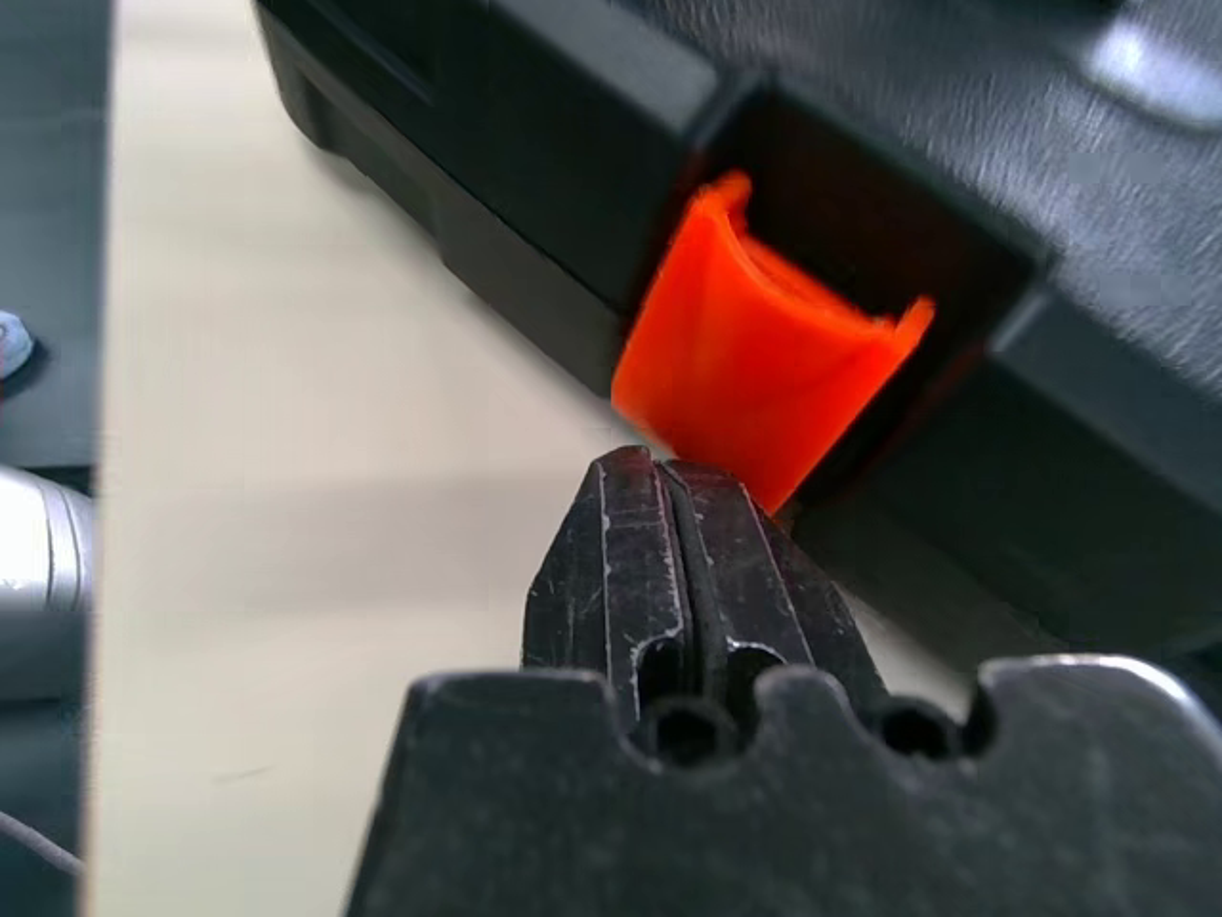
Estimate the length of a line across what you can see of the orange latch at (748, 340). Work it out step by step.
True span: about 2.7 cm
Endpoints: (653, 276), (860, 415)
Span in the image = sqrt((860 - 653)^2 + (415 - 276)^2) = 249 px
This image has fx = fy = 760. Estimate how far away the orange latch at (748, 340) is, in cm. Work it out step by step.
Distance from the camera = focal length * true span / span in the image = 760 * 2.7 / 249 = 8.2 cm
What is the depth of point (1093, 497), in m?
0.07
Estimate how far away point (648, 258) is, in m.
0.09
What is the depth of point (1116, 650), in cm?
8.1
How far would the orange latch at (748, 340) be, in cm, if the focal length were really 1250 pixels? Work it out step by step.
Distance from the camera = focal length * true span / span in the image = 1250 * 2.7 / 249 = 13.6 cm
